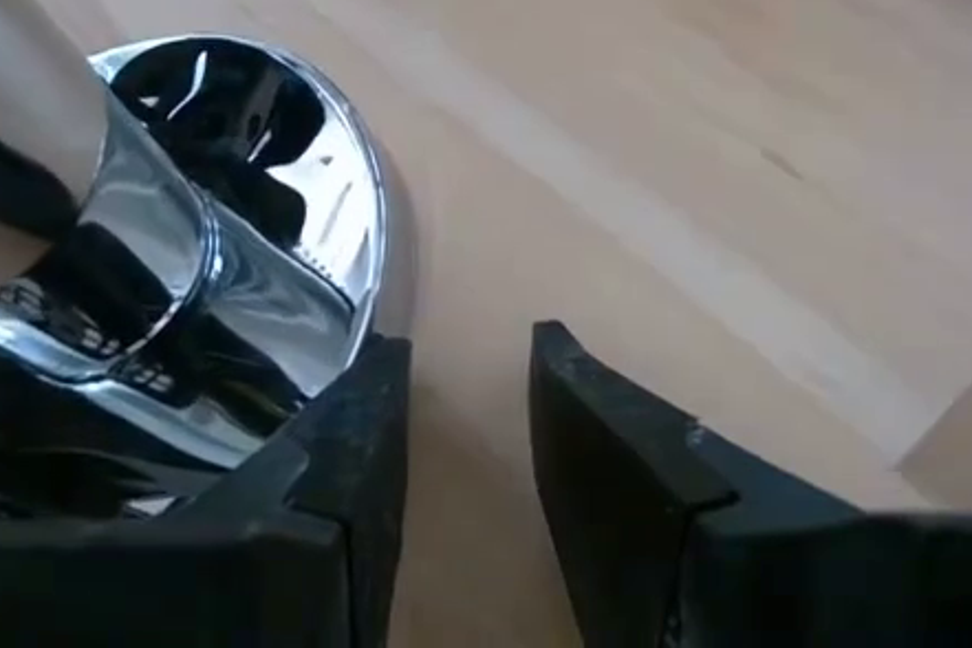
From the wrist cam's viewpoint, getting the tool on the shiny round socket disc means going down.
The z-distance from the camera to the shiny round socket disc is 109 millimetres.
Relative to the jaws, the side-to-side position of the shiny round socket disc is 65 millimetres to the left.
